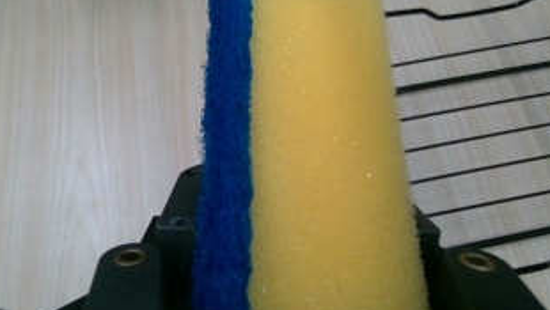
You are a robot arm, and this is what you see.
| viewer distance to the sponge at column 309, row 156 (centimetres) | 7.0 |
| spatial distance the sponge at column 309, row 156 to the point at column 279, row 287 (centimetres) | 2.3 |
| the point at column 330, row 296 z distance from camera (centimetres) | 6.3 |
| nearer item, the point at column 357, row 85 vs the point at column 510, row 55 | point at column 357, row 85 |
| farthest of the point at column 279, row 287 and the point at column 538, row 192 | point at column 538, row 192 |
